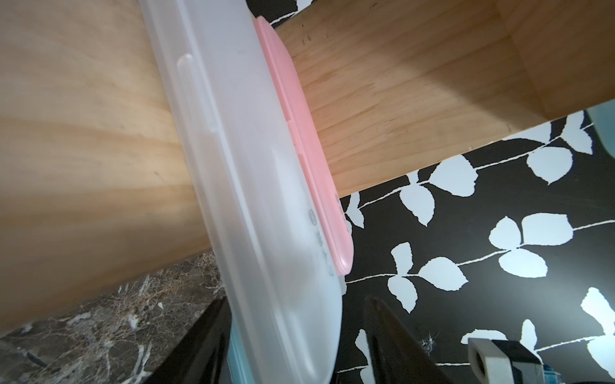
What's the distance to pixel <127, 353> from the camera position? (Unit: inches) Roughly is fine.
8
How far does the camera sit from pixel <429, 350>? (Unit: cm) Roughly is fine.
56
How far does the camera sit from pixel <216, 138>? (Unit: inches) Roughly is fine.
3
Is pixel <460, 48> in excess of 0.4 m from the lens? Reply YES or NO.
NO
